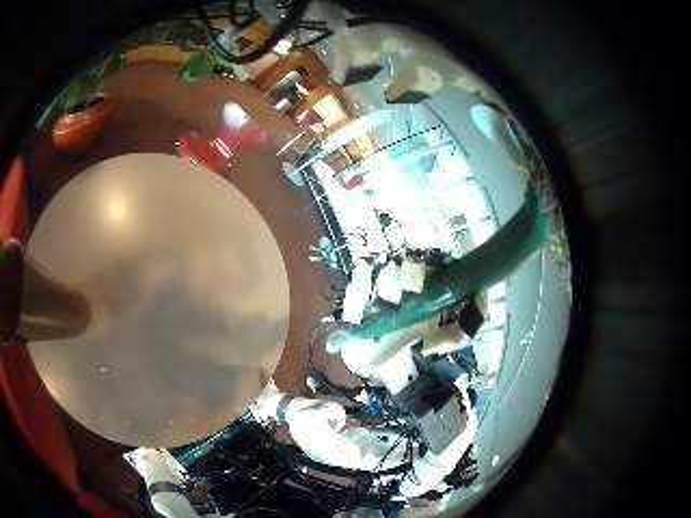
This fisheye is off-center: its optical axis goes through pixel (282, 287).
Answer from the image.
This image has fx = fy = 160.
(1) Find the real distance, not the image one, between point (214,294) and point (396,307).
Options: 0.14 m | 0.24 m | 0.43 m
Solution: 0.43 m
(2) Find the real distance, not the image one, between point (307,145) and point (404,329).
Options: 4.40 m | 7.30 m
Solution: 4.40 m
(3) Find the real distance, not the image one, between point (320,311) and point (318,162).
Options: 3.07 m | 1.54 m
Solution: 3.07 m
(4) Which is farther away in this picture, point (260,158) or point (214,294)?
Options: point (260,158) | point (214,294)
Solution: point (260,158)
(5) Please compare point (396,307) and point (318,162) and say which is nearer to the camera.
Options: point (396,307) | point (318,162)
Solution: point (396,307)
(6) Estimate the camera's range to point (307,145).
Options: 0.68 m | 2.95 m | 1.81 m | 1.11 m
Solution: 2.95 m
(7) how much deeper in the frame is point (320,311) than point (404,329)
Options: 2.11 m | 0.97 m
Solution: 2.11 m
